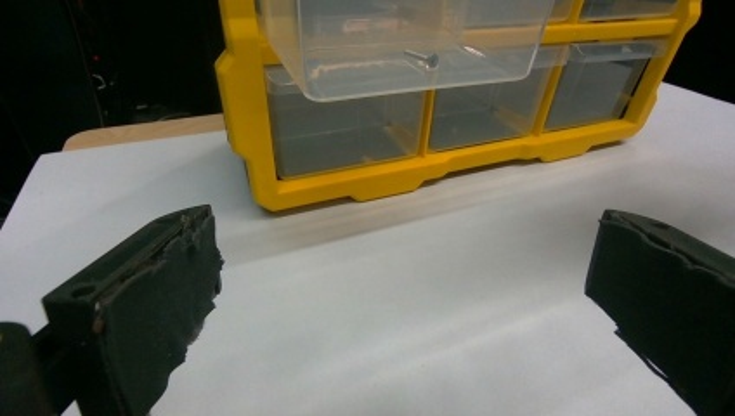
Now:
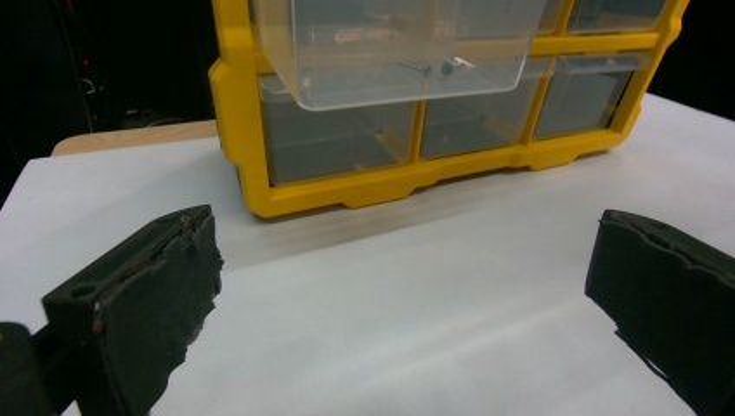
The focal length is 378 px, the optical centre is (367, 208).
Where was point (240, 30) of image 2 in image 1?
[245, 21]
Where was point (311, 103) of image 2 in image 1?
[317, 94]
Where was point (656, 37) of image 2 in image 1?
[673, 23]
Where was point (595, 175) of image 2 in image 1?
[608, 167]
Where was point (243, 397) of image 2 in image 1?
[252, 390]
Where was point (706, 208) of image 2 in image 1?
[725, 200]
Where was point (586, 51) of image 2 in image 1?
[601, 38]
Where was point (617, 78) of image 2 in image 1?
[633, 67]
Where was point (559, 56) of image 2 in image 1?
[572, 44]
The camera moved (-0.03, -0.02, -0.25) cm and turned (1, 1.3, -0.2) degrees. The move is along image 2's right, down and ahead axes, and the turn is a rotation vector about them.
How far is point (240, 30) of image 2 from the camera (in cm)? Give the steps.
Same point in image 1: (245, 21)
Lens distortion: small
Without the rotation = (245, 21) rotated by (-1, -1.3, 0.2) degrees = (237, 27)
Parallax in x = 237 - 240 = -3 px, too small to triangulate
Estimated depth ≈ 20.0 cm
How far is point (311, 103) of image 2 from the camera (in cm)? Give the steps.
Same point in image 1: (317, 94)
Lens distortion: small
Without the rotation = (317, 94) rotated by (-1, -1.3, 0.2) degrees = (309, 101)
Parallax in x = 309 - 311 = -2 px, too small to triangulate
Estimated depth ≈ 15.4 cm
